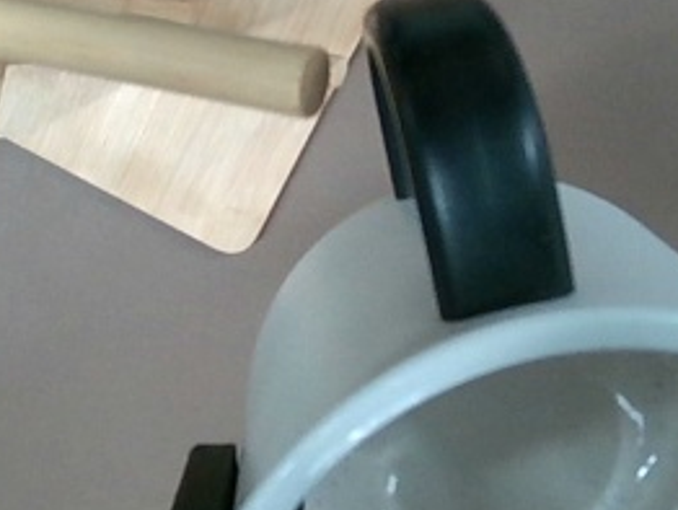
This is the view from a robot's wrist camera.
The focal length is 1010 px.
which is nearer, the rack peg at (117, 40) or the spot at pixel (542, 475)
The rack peg at (117, 40)
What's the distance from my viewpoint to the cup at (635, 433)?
About 197 millimetres
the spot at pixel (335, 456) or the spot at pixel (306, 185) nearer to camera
The spot at pixel (335, 456)
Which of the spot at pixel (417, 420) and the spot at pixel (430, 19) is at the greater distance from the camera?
The spot at pixel (417, 420)
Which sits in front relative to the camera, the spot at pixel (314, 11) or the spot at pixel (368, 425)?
The spot at pixel (368, 425)
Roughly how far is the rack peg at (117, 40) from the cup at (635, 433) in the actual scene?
About 123 millimetres
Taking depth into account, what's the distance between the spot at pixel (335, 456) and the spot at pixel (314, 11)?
About 352 millimetres
